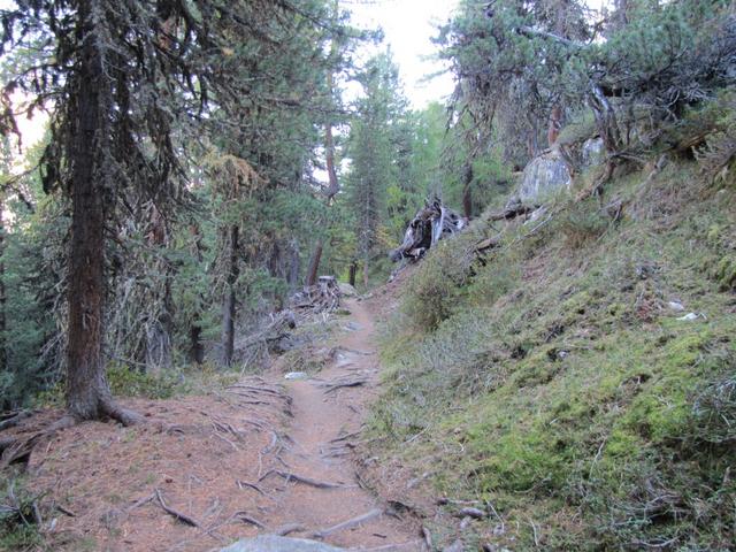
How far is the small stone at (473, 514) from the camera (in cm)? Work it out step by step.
Endpoints: (460, 510), (485, 515)
True size ~ 19.5 cm
Size in the image = sqrt((485 - 460)**2 + (515 - 510)**2) = 25 px
Focal length ~ 470 px
Distance = focal length * true size / size in the image = 470 * 19.5 / 25 = 366.6 cm
